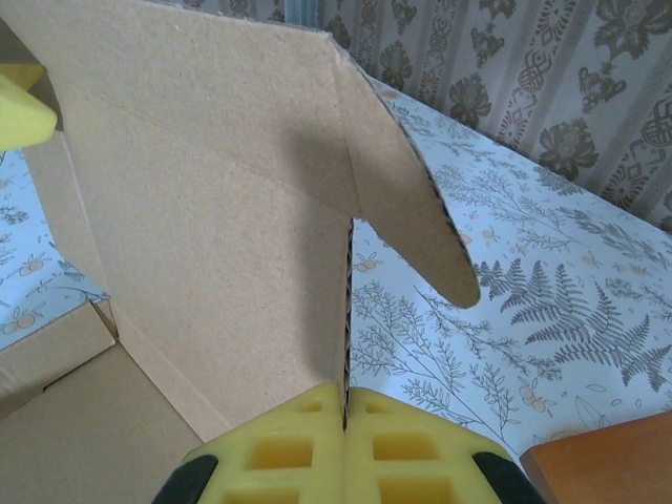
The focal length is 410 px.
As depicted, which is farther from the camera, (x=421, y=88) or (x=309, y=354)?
(x=421, y=88)

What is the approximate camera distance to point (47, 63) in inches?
6.11

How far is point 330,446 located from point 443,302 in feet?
0.888

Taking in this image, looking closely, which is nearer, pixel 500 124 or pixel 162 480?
pixel 162 480

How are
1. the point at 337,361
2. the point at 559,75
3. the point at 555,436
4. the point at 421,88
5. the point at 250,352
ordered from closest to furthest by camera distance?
the point at 337,361, the point at 250,352, the point at 555,436, the point at 559,75, the point at 421,88

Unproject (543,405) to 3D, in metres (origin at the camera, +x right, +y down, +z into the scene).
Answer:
(0.133, 0.101, 0.265)

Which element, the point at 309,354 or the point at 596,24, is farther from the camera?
the point at 596,24

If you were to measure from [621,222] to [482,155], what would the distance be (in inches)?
6.28

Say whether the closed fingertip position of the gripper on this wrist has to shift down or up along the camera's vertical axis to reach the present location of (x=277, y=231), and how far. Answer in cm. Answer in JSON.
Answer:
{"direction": "up", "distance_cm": 4.0}

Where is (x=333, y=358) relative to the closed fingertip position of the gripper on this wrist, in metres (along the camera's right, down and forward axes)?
(-0.003, -0.011, 0.002)

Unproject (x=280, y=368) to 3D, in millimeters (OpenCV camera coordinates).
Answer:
(-17, 33, 117)

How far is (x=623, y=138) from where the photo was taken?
0.409 m

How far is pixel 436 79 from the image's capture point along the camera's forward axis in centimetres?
56.3

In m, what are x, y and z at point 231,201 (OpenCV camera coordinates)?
(-0.026, -0.012, 0.100)

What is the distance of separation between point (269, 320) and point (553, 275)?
0.312m

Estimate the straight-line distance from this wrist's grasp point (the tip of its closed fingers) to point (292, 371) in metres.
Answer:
0.024

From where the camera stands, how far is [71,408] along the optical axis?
24.4cm

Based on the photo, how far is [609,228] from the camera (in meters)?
0.397

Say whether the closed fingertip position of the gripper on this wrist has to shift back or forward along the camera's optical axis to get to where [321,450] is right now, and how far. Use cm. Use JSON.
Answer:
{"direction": "back", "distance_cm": 2.8}

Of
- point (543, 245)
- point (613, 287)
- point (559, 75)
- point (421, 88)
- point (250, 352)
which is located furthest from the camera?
point (421, 88)

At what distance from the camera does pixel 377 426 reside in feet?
0.235

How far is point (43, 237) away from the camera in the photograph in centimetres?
35.4

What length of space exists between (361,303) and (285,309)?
0.219 m

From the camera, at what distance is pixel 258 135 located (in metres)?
0.081

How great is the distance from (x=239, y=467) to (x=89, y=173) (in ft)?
0.519

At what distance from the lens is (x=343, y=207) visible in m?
0.075

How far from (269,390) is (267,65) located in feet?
0.316
